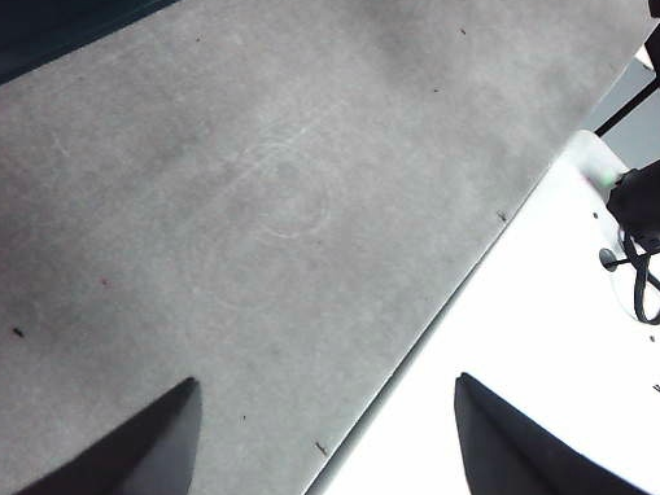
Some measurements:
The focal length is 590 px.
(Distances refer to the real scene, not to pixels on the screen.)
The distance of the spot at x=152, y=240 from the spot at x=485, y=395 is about 23.6 centimetres.
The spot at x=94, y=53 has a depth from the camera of 32.8 centimetres.
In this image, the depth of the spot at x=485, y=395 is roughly 10.9 centimetres.
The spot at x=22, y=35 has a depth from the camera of 30.7 centimetres.
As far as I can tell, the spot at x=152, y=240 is 30.9 centimetres from the camera.
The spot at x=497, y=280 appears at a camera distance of 41.3 centimetres.
